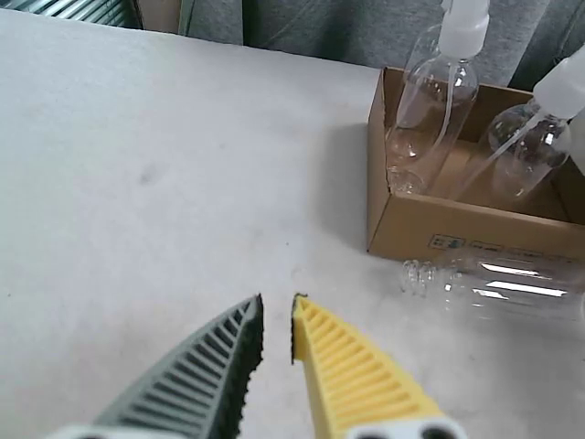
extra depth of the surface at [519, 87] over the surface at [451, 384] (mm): 260
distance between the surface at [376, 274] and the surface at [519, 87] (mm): 352
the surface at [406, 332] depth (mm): 222
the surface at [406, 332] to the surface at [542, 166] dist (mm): 110
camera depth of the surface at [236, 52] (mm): 415
